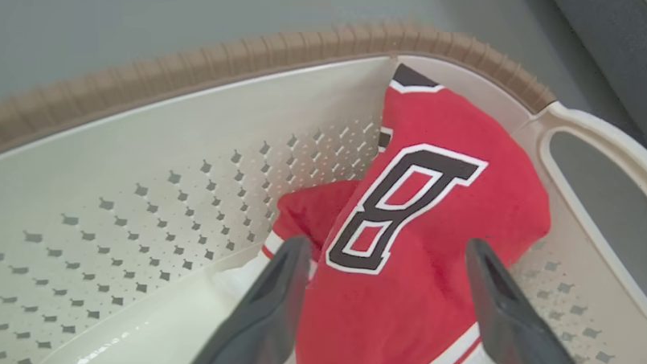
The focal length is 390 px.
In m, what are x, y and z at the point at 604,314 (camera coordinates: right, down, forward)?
(0.142, 0.066, 0.172)

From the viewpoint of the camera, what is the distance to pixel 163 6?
1.078 ft

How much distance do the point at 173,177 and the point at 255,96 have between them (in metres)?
0.05

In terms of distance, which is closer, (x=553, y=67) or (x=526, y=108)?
(x=526, y=108)

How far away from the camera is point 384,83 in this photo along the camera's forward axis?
0.579ft

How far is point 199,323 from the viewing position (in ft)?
0.80

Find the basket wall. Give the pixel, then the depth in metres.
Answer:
(110, 202), 0.162 metres

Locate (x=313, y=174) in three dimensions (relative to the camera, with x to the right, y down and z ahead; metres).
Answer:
(-0.005, -0.003, 0.217)

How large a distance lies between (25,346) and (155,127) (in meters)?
0.13

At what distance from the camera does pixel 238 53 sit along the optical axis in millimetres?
140

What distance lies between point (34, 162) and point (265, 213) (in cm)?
11.6

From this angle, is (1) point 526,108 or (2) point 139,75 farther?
(1) point 526,108

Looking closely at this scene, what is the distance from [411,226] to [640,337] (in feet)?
0.41

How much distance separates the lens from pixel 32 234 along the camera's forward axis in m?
0.15

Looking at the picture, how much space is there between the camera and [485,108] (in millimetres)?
188

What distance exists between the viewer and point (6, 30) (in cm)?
29.5

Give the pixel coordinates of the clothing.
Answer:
[399,282]

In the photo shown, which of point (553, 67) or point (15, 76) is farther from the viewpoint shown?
point (553, 67)

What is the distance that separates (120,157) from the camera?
0.15m
